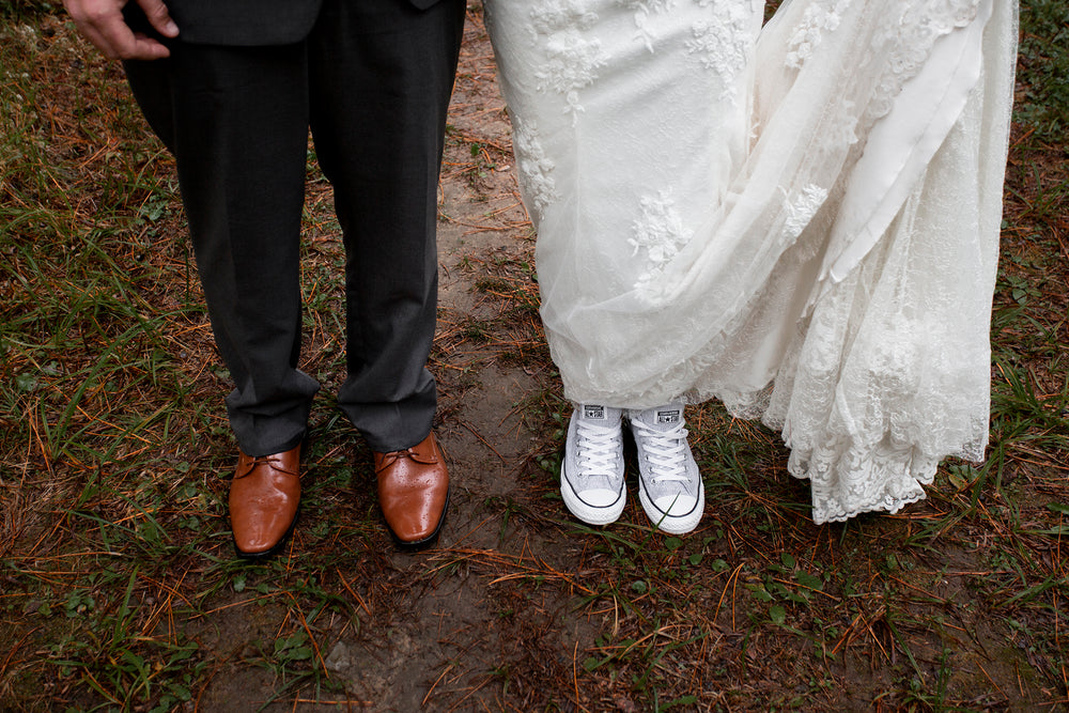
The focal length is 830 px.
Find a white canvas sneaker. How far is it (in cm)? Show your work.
Position in the image: (667, 469)
Edge pixels: (653, 408), (681, 533)
Size in pixels = sqrt((681 - 653)^2 + (533 - 408)^2) = 128 px
Actual size ≈ 21.1 cm
Depth = focal length * actual size / size in pixels = 830 * 21.1 / 128 = 136.8 cm
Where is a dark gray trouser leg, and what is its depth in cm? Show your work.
Position in the image: (242, 216)
Edge pixels: (219, 49), (277, 450)
Size in pixels = sqrt((277 - 219)^2 + (450 - 49)^2) = 405 px
Actual size ≈ 50.8 cm
Depth = focal length * actual size / size in pixels = 830 * 50.8 / 405 = 104.1 cm
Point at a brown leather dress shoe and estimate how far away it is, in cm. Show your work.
Position in the image: (414, 492)
Edge pixels: (413, 446), (414, 545)
Size in pixels = sqrt((414 - 413)^2 + (545 - 446)^2) = 99 px
Actual size ≈ 15.9 cm
Depth = focal length * actual size / size in pixels = 830 * 15.9 / 99 = 133.3 cm
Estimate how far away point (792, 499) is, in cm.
139.2
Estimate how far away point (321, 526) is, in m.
1.341
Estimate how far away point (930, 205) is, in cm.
107.9
